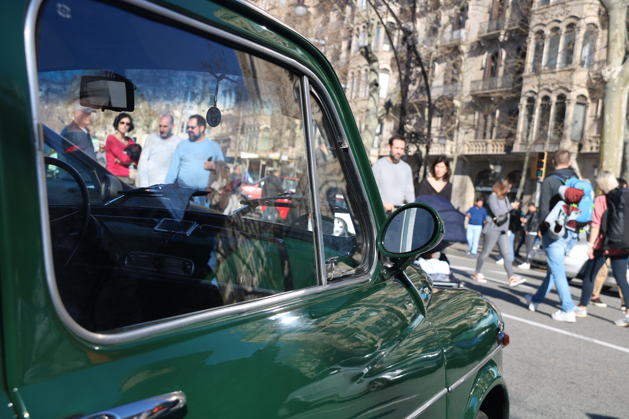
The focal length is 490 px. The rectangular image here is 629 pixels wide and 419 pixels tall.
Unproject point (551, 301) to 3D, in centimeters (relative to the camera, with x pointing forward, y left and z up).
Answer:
(763, -367, -142)

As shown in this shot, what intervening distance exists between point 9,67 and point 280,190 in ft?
3.29

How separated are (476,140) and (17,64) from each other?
1319 inches

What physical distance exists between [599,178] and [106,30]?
286 inches

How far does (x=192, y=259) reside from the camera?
136 cm

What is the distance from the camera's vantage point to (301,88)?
134 centimetres

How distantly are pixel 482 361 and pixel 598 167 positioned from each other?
42.9 feet

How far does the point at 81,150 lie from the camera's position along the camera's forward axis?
1.16 m

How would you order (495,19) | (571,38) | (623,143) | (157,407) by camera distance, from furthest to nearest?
(495,19)
(571,38)
(623,143)
(157,407)

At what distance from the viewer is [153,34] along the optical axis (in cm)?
103

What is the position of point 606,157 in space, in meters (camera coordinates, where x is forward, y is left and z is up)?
(12.27, -7.27, 1.29)

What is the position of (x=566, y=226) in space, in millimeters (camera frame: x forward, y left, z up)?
(6113, -3121, -214)

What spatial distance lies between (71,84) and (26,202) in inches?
14.3

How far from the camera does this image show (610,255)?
6.57 m

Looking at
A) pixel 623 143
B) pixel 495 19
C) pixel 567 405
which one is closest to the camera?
pixel 567 405

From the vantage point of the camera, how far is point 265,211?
1620 mm

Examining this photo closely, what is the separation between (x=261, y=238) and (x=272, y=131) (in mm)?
329

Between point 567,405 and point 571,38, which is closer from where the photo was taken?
point 567,405

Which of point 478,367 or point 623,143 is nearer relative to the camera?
point 478,367

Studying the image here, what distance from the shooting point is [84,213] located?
1.30m

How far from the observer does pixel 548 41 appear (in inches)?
1081

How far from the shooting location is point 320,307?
1255 mm

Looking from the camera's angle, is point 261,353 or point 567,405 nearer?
point 261,353
